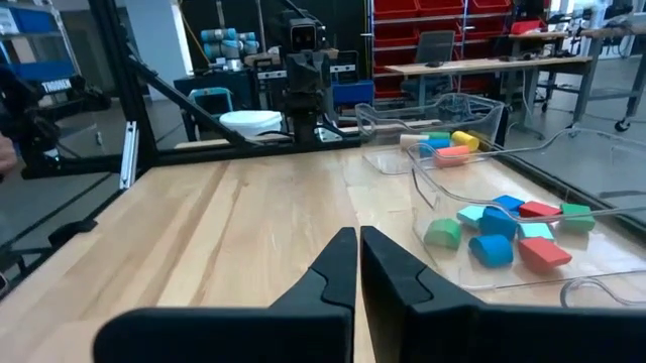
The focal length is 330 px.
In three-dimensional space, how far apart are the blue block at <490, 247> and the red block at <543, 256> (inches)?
Somewhere around 2in.

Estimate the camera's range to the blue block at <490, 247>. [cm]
Around 35cm.

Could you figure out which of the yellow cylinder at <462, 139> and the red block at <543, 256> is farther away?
It's the yellow cylinder.

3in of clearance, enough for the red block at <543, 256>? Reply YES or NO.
YES

